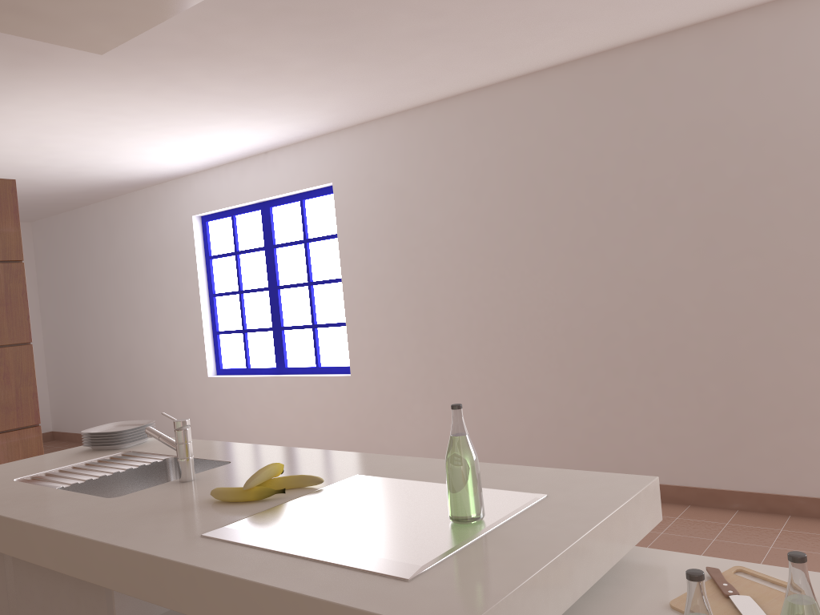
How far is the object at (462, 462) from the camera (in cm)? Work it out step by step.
Edge pixels: (459, 403), (466, 522)
Physical size: about 23.5 cm
Apparent size = sqrt((466 - 459)^2 + (522 - 403)^2) = 119 px
Focal length: about 710 px
Distance from the camera = focal length * physical size / apparent size = 710 * 23.5 / 119 = 140.2 cm
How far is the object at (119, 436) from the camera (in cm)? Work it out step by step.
Edge pixels: (82, 441), (147, 434)
Physical size: about 24.6 cm
Apparent size = sqrt((147 - 82)^2 + (441 - 434)^2) = 65 px
Distance from the camera = focal length * physical size / apparent size = 710 * 24.6 / 65 = 268.7 cm
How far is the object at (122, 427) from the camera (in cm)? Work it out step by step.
Edge pixels: (81, 433), (153, 421)
Physical size: about 27.8 cm
Apparent size = sqrt((153 - 81)^2 + (433 - 421)^2) = 73 px
Distance from the camera = focal length * physical size / apparent size = 710 * 27.8 / 73 = 270.4 cm
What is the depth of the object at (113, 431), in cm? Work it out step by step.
Edge pixels: (81, 435), (154, 424)
Physical size: about 27.9 cm
Apparent size = sqrt((154 - 81)^2 + (435 - 424)^2) = 74 px
Distance from the camera = focal length * physical size / apparent size = 710 * 27.9 / 74 = 267.7 cm
